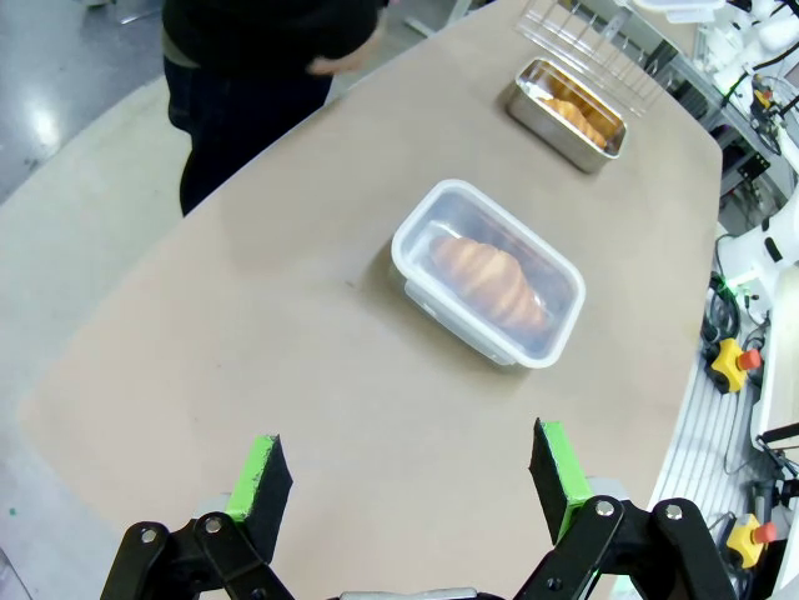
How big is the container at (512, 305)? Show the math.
Actual size ≈ 19.2 cm
Opposite edges: (410, 216), (566, 342)
Apparent size = √((566 - 410)² + (342 - 216)²) = 201 px
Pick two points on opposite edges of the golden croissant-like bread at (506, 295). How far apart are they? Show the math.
Actual size ≈ 13.3 cm
Opposite edges: (448, 238), (540, 329)
Apparent size = √((540 - 448)² + (329 - 238)²) = 129 px
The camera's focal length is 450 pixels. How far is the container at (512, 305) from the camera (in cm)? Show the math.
Distance = focal length · actual size / apparent size = 450 · 19.2 / 201 = 43.0 cm
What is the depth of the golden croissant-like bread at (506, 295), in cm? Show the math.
Distance = focal length · actual size / apparent size = 450 · 13.3 / 129 = 46.4 cm
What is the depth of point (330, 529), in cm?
35.0
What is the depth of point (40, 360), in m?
1.052
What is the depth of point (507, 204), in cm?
53.7
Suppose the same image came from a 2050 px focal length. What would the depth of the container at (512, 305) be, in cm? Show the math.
Distance = focal length · actual size / apparent size = 2050 · 19.2 / 201 = 195.8 cm
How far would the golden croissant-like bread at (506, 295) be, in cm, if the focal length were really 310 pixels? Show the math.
Distance = focal length · actual size / apparent size = 310 · 13.3 / 129 = 32.0 cm
